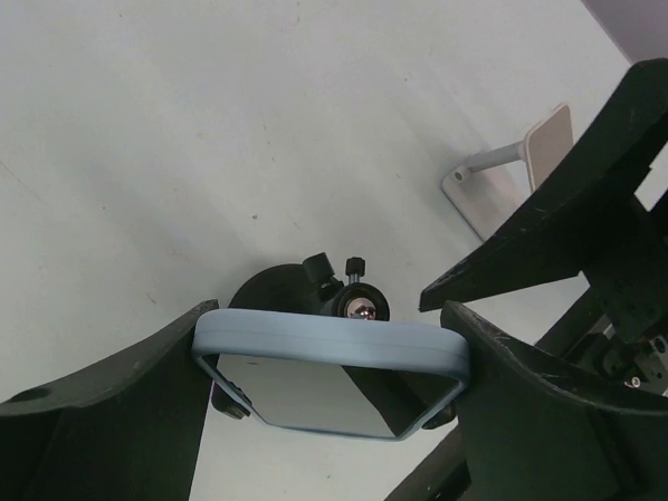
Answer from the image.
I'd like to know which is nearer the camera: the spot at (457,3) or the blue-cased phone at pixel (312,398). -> the blue-cased phone at pixel (312,398)
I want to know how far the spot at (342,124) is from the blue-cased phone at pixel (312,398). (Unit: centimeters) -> 32.0 cm
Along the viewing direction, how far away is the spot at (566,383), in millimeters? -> 76 mm
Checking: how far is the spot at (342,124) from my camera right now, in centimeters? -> 41.6 cm
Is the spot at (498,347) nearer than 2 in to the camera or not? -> no
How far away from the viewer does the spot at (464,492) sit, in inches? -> 14.1 in
